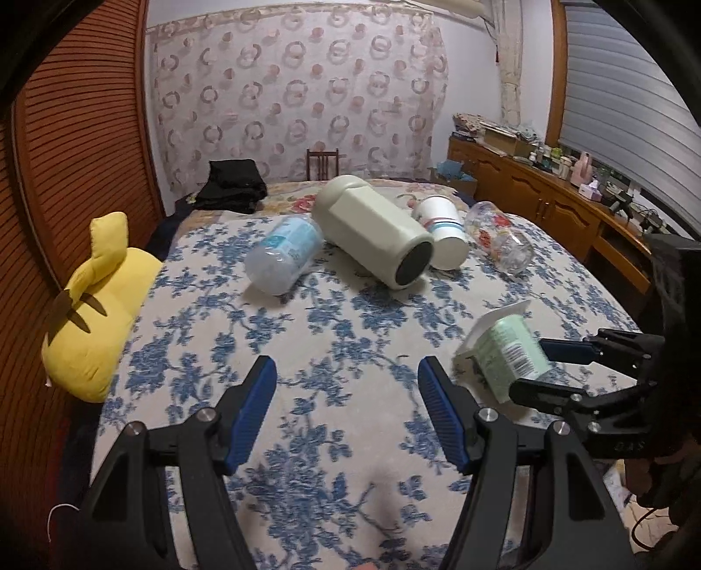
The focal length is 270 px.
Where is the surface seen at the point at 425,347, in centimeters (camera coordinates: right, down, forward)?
(6.7, 4.8, 22.3)

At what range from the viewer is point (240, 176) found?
1052mm

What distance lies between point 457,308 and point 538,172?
62.32 inches

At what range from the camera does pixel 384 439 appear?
160 millimetres

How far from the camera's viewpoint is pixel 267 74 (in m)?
1.36

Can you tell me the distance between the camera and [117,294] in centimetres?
40.2

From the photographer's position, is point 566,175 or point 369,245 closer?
point 369,245

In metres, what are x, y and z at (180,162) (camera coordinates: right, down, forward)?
(-1.291, -0.989, 1.592)

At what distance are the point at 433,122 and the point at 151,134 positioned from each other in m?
2.21

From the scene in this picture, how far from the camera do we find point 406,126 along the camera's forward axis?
1777 mm

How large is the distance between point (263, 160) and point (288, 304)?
6.220ft

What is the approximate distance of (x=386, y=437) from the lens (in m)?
0.16

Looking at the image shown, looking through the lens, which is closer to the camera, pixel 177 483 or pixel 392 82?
pixel 177 483

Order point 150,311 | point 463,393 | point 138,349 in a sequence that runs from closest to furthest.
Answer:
point 463,393, point 138,349, point 150,311

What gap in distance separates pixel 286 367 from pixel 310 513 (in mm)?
114

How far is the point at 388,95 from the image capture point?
63.29 inches

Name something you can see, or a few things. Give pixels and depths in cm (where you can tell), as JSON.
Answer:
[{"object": "yellow plush toy", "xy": [101, 303]}, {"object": "cup", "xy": [508, 351], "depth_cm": 16.3}]

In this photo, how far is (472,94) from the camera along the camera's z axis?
1.64 metres
